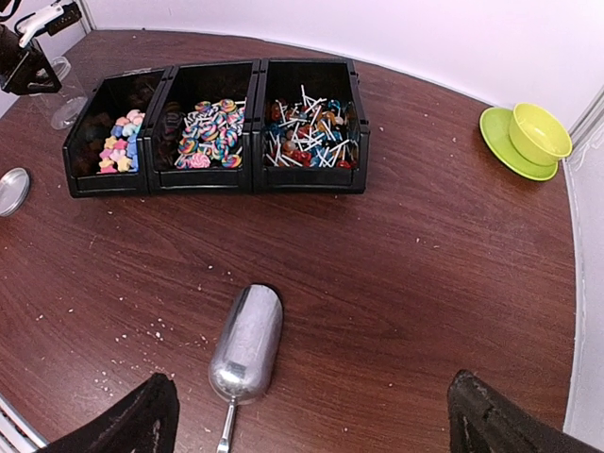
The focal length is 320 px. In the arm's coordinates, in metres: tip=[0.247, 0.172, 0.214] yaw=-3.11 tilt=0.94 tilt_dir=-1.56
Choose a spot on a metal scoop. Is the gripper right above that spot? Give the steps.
Metal scoop: at (248, 343)
Where the gripper would land: (306, 393)
Gap right in the picture ~ -0.050 m
Gap up in the picture ~ 0.043 m
Picture right, in the arm's axes = (cos(yaw), sin(yaw)) = (cos(-3.11), sin(-3.11)) = (-1.000, -0.032)
Picture up, in the arm's axes = (-sin(yaw), cos(yaw)) = (0.032, -1.000)
Move = gap right * picture right + gap up * picture up = -0.050 * (-1.000, -0.032) + 0.043 * (0.032, -1.000) = (0.051, -0.041) m
Goal = tip + move = (0.247, 0.172) + (0.051, -0.041) = (0.298, 0.131) m
Distance to move = sqrt(0.051**2 + (-0.041)**2) = 0.065 m
Lined up (within 0.02 m)? 0.065 >= 0.02, so no
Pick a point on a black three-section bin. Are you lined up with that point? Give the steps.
Black three-section bin: at (158, 92)
Where the gripper would land: (306, 393)
Gap right in the picture ~ -0.181 m
Gap up in the picture ~ 0.316 m
Picture right, in the arm's axes = (cos(yaw), sin(yaw)) = (cos(-3.11), sin(-3.11)) = (-1.000, -0.032)
Picture up, in the arm's axes = (-sin(yaw), cos(yaw)) = (0.032, -1.000)
Move = gap right * picture right + gap up * picture up = -0.181 * (-1.000, -0.032) + 0.316 * (0.032, -1.000) = (0.191, -0.310) m
Goal = tip + move = (0.247, 0.172) + (0.191, -0.310) = (0.438, -0.138) m
Distance to move = sqrt(0.191**2 + (-0.310)**2) = 0.364 m
Lined up (within 0.02 m)? 0.364 >= 0.02, so no
